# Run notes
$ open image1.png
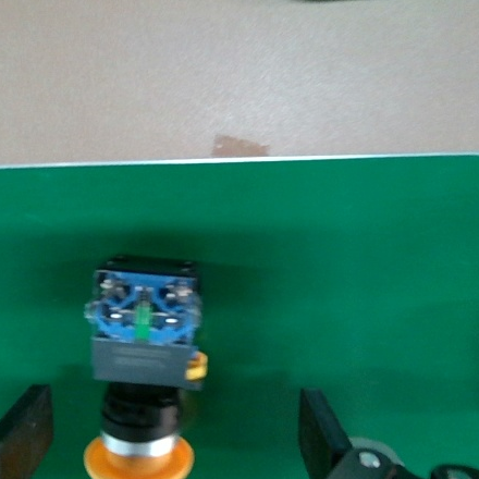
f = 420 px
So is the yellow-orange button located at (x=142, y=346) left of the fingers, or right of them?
The lateral correction needed for the yellow-orange button located at (x=142, y=346) is to the left.

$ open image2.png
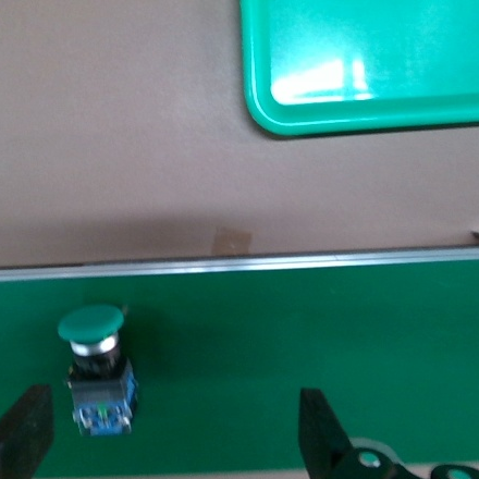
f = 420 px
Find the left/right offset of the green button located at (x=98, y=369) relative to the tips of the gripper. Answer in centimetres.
To line the gripper up with the green button located at (x=98, y=369), it needs to move 5.2cm left.

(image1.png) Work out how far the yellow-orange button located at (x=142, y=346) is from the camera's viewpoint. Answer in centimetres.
The estimated depth of the yellow-orange button located at (x=142, y=346) from the camera is 14.3cm.

